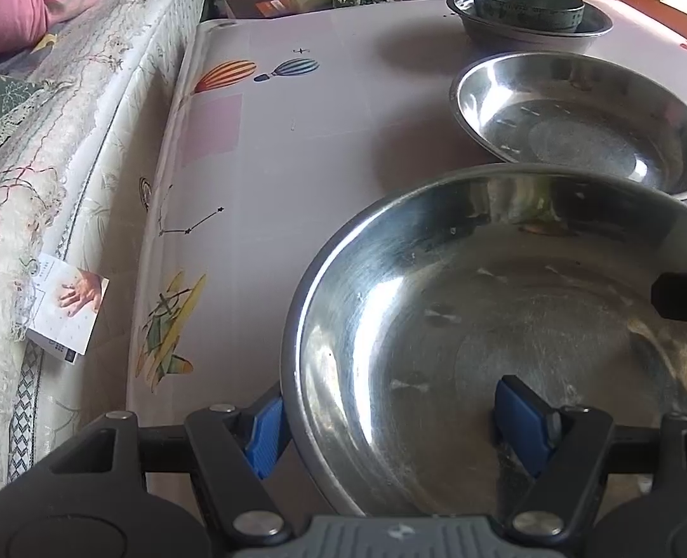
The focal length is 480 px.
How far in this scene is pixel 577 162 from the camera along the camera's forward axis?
0.286 meters

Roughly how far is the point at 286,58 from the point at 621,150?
0.328m

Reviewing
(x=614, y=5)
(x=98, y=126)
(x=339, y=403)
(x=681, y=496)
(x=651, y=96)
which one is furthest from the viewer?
(x=614, y=5)

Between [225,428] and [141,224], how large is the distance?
0.457 meters

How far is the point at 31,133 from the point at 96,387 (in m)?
0.191

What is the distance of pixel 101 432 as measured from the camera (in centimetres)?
8.6

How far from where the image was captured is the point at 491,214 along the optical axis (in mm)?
186

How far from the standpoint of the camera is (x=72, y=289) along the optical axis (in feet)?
0.862

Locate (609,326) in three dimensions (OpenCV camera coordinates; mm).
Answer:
(104, 19, 165)

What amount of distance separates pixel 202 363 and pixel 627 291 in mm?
198

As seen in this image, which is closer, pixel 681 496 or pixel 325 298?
pixel 681 496

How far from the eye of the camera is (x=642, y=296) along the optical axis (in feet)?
0.548

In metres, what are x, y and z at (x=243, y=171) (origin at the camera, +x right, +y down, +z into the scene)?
(-0.071, -0.075, 0.320)

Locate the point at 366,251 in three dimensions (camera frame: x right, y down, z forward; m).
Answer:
(0.008, -0.010, 0.172)

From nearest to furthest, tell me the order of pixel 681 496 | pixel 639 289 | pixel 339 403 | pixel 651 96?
pixel 681 496 < pixel 339 403 < pixel 639 289 < pixel 651 96

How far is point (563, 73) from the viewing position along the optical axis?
1.079 ft

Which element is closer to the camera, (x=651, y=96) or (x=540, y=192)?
(x=540, y=192)

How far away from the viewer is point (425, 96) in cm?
36.0

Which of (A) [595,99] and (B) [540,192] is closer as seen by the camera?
(B) [540,192]

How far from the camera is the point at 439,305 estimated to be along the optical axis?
0.177 metres

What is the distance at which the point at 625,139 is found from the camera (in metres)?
0.299

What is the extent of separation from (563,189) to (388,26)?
0.386 meters

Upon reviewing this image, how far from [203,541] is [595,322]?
164 mm
